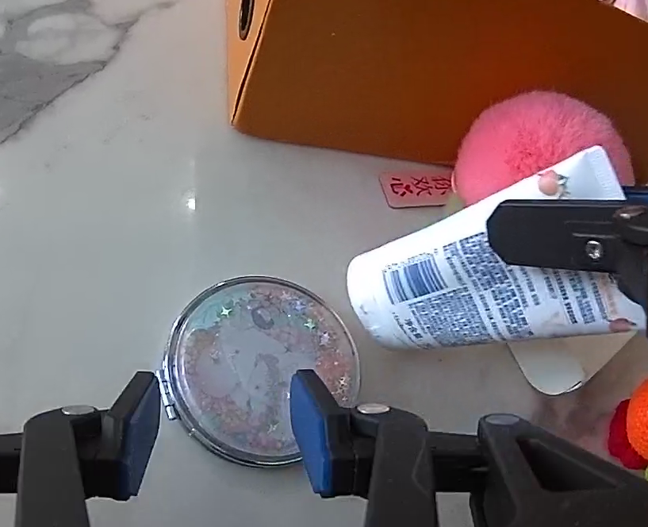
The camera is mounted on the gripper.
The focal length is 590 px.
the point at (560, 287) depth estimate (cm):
15.9
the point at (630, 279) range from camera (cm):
12.1
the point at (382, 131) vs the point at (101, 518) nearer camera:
point at (101, 518)
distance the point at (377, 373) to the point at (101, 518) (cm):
11.7
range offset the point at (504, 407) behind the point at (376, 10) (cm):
3.5
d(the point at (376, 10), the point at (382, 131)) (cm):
7.1
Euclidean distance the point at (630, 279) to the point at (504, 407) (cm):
13.5
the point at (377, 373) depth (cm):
23.1
